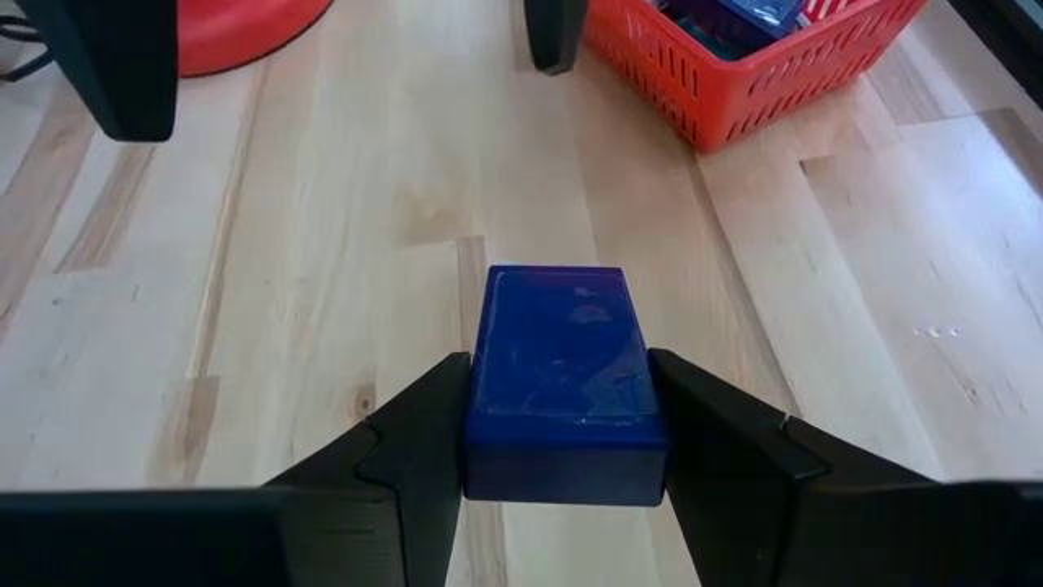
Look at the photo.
The distance of the blue block at (x=566, y=429) from the red basket at (x=719, y=97) is about 15.5 cm.
Of the two, the red basket and the blue block at (x=566, y=429), the one nearest the camera is the blue block.
To fit around the blue block at (x=566, y=429), the fingers should spread 3.1 cm.
